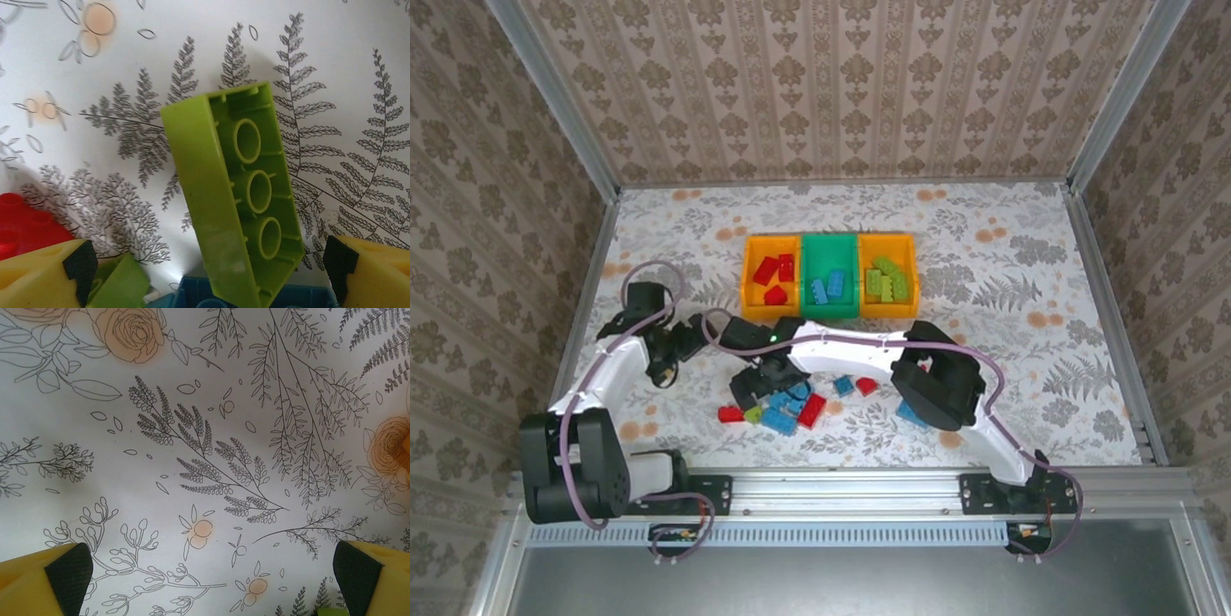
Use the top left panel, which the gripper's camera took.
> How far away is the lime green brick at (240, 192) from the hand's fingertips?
About 3.1 centimeters straight-line.
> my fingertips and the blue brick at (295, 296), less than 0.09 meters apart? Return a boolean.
True
